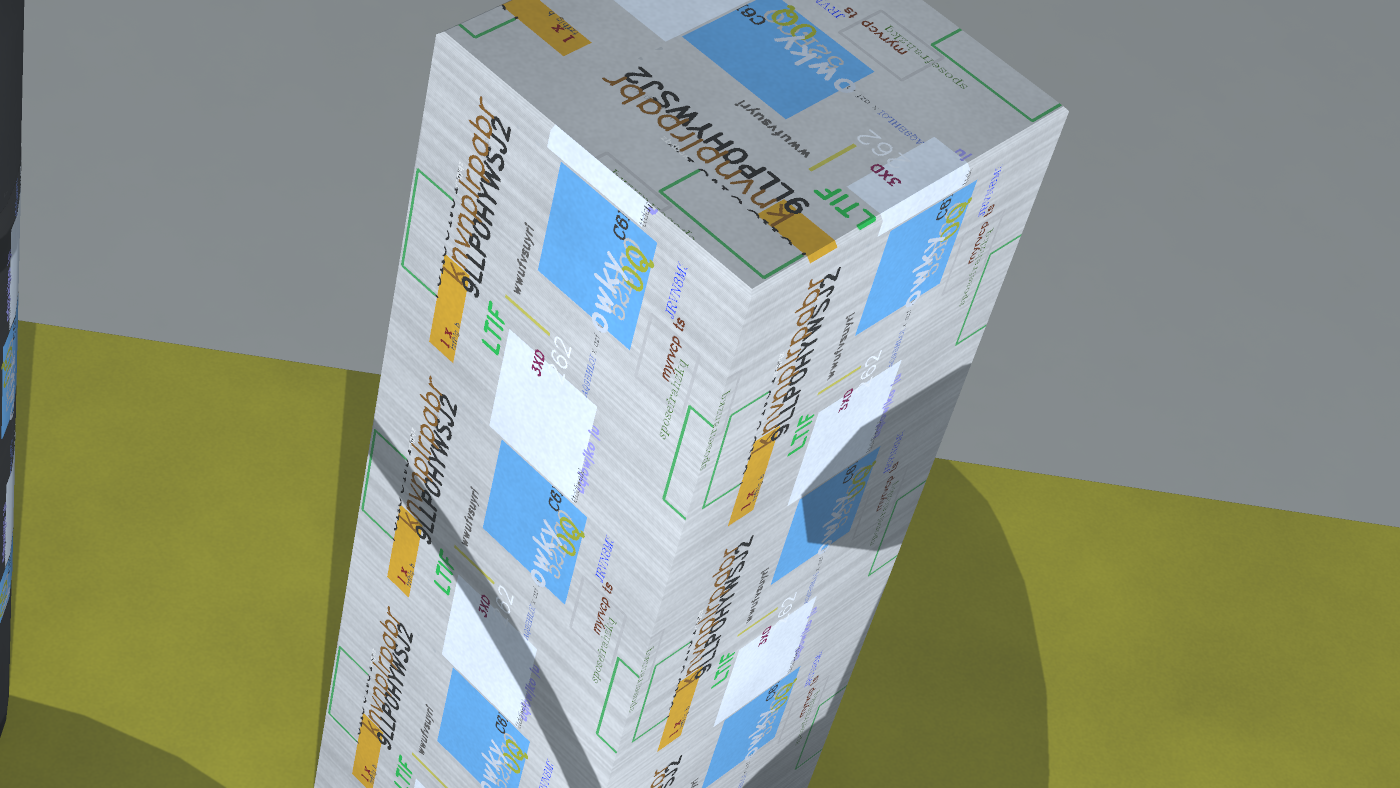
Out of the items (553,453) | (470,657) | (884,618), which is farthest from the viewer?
(884,618)

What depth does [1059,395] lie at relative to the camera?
5.491ft

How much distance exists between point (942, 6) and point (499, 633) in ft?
4.919

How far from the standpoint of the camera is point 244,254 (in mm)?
1619

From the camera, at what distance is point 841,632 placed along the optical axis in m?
0.509

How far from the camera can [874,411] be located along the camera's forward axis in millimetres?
448

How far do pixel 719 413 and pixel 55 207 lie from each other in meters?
1.279

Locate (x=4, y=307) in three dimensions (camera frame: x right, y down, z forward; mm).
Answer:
(-117, -14, 455)

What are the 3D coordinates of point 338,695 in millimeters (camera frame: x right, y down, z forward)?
(-70, 58, 524)

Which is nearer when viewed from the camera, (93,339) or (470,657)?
(470,657)

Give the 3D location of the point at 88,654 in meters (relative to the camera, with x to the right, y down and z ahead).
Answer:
(-0.127, 0.054, 0.565)

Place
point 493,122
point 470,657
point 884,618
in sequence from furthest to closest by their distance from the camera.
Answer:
point 884,618
point 470,657
point 493,122

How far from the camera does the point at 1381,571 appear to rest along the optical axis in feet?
2.149

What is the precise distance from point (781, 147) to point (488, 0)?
1.449 m

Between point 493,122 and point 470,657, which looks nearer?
point 493,122

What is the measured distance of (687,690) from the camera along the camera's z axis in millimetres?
467

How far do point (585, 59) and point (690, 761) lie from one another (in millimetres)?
144

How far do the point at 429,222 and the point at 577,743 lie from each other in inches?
3.84

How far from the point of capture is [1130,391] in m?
1.689

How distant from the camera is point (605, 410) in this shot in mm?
420

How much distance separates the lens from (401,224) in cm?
166.3

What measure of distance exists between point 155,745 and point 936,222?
0.224 metres

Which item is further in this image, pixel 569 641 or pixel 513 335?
pixel 569 641
